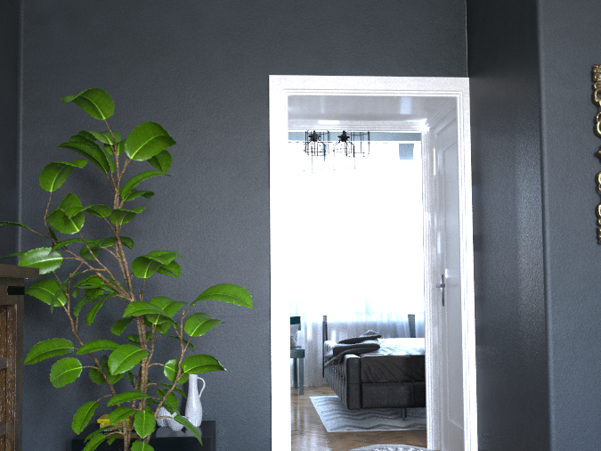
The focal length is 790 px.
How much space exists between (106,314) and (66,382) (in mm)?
1103

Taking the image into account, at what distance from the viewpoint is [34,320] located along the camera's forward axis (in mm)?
4278

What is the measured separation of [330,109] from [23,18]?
73.7 inches

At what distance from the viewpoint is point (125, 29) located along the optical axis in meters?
4.44

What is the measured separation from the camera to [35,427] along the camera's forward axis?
166 inches

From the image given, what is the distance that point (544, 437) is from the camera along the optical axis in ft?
10.9

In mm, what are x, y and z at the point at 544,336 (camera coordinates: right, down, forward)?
(1035, 470, 3312)

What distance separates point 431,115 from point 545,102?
1864 millimetres

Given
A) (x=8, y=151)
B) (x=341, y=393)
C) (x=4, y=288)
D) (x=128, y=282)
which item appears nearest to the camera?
(x=4, y=288)

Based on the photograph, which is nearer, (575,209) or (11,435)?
(11,435)

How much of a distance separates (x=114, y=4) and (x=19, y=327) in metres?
2.23

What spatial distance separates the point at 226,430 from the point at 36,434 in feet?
3.31

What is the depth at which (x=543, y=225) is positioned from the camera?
10.9 feet

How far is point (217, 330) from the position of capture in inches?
170

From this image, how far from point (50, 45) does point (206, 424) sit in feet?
7.32

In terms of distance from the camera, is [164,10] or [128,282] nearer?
[128,282]

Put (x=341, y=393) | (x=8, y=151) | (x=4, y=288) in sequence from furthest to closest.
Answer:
(x=341, y=393)
(x=8, y=151)
(x=4, y=288)

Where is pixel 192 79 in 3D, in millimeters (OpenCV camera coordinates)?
(-599, -810, 4438)

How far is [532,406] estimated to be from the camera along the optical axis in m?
3.45

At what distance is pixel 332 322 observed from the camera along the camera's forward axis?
891 cm

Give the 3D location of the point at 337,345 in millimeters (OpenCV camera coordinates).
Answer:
(308, 986, 6469)

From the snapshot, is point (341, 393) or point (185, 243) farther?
point (341, 393)

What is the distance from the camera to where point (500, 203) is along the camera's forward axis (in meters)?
3.91
